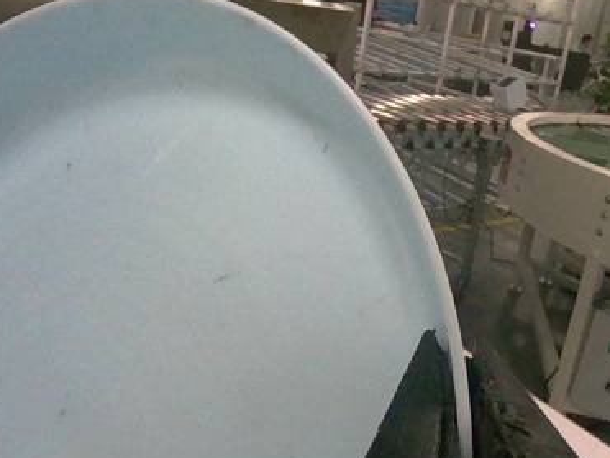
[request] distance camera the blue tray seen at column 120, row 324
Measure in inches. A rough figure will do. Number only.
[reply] 6
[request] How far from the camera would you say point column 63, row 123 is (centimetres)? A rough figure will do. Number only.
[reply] 16
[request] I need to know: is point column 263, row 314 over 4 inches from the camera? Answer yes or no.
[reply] Yes.
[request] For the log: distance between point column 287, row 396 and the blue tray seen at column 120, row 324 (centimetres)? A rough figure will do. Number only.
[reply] 5
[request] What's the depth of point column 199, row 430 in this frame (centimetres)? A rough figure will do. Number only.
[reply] 12
